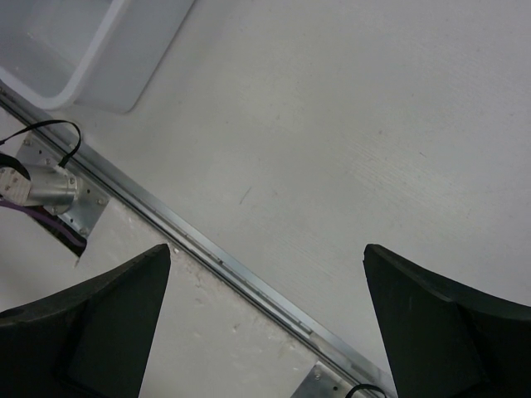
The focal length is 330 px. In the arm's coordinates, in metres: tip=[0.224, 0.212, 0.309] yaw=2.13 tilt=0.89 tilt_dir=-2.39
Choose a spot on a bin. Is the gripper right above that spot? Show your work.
Bin: pixel (91, 58)
Where the gripper would land: (319, 222)
Offset right in the image ≈ -0.244 m
Offset up in the image ≈ 0.194 m
Image right, in the arm's axes = (cos(yaw), sin(yaw)) = (cos(2.13), sin(2.13)) = (-0.531, 0.848)
Image up, in the arm's axes = (-sin(yaw), cos(yaw)) = (-0.848, -0.531)
Move = offset right * image right + offset up * image up = -0.244 * (-0.531, 0.848) + 0.194 * (-0.848, -0.531) = (-0.035, -0.310) m
New position = tip + move = (0.224, 0.212) + (-0.035, -0.310) = (0.189, -0.098) m
Distance to move = sqrt((-0.035)^2 + (-0.310)^2) = 0.312 m
Lined up (within 0.02 m)? 0.312 >= 0.02, so no
